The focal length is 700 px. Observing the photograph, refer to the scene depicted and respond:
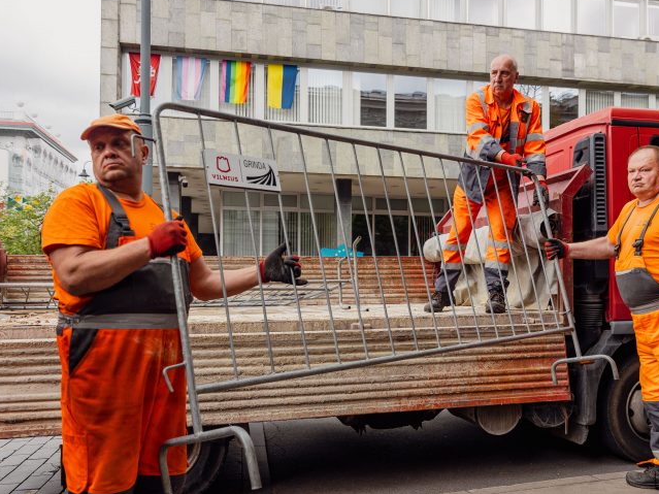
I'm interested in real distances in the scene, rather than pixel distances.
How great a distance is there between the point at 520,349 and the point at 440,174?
1.30 metres

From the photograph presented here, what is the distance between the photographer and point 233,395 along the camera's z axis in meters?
3.92

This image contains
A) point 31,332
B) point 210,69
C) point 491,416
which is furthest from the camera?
point 210,69

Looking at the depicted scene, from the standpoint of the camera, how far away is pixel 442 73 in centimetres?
2215

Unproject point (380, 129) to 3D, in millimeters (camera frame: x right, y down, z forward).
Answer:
(1593, -3658, 21778)

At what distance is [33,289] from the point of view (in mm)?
6232

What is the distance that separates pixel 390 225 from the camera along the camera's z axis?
416 centimetres

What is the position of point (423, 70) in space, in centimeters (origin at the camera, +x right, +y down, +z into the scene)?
(298, -556, 2203)

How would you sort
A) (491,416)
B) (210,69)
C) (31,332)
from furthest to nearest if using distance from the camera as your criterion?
1. (210,69)
2. (491,416)
3. (31,332)

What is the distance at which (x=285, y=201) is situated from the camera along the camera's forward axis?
3849mm

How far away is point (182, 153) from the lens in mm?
8408

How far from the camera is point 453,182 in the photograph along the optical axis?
5.07 meters

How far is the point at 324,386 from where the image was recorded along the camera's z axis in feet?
13.1

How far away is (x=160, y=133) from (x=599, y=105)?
2310 cm

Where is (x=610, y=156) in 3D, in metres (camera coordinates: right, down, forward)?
(1.95, -0.63, 4.74)

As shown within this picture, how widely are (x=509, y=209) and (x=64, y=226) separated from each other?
3.24 metres

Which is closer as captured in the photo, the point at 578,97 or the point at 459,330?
the point at 459,330

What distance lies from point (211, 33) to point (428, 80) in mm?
6747

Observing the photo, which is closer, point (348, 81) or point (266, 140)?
point (266, 140)

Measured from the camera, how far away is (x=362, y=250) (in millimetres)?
5507

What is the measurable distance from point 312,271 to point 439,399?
2.28m

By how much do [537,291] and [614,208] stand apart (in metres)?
0.77

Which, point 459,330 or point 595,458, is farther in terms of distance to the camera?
point 595,458
